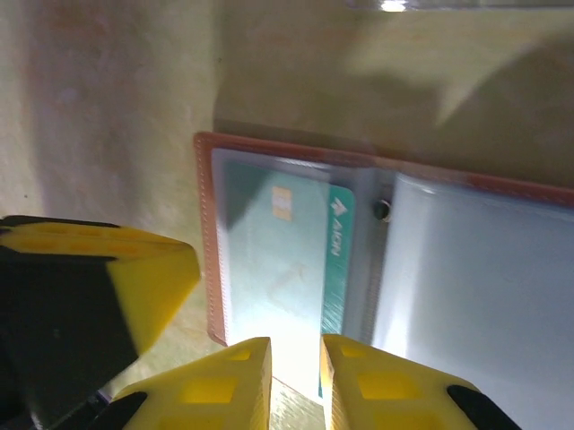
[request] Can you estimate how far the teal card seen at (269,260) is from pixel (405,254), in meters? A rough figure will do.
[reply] 0.05 metres.
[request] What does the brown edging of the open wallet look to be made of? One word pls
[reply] Leather
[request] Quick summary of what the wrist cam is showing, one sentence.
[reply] An open wallet or card holder with clear plastic sleeves and a bank-style card in the left one lies on a mottled tan surface, with yellow and black gripper parts in front of it.
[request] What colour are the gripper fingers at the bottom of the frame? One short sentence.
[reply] The gripper fingers are yellow.
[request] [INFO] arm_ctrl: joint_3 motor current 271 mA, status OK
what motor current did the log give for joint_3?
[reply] 271 mA
